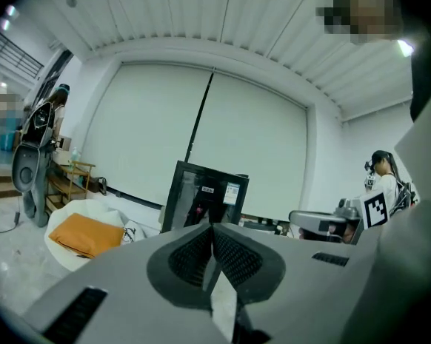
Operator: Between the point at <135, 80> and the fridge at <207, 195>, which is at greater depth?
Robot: point at <135, 80>
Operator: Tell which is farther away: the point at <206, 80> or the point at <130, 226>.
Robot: point at <206, 80>
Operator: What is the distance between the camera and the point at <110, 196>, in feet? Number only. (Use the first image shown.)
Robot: 3.8
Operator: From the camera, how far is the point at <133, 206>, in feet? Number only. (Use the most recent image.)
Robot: 4.0
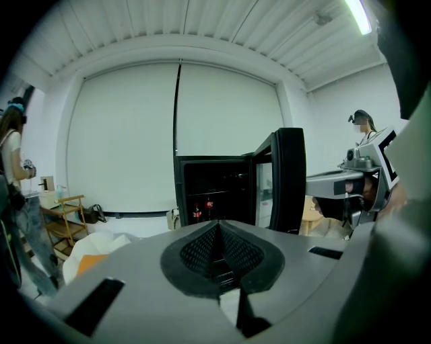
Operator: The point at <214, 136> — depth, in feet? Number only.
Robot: 4.0
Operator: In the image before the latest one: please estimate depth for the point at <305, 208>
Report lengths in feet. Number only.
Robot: 4.5
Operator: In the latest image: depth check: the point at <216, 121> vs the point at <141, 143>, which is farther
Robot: point at <216, 121>
